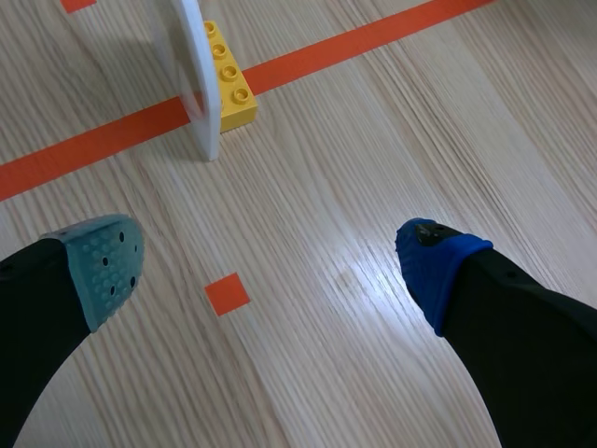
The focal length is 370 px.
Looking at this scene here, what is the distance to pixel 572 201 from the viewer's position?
263 mm

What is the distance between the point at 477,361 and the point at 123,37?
0.266 meters

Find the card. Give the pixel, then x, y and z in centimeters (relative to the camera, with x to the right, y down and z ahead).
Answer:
(197, 75), at (-4.7, -6.5, 16.1)

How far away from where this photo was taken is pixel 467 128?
0.262 metres

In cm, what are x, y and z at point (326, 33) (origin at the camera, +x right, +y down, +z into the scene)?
(1.7, -13.6, 26.0)

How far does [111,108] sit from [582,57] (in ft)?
1.185

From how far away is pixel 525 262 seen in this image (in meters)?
0.246

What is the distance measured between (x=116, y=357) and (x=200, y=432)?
0.199 feet

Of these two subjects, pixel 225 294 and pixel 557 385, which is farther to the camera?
pixel 225 294

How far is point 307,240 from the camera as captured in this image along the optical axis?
0.739 feet

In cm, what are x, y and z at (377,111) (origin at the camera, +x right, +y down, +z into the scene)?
(5.1, -7.7, 25.3)

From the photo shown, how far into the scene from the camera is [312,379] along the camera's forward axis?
20.8 cm

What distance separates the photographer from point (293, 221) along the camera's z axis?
22.6cm

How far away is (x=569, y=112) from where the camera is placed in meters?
0.281

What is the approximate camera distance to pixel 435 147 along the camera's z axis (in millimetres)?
255

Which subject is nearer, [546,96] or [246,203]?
[246,203]

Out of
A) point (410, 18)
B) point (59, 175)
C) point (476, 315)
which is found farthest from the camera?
point (410, 18)

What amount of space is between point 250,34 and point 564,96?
0.247 meters
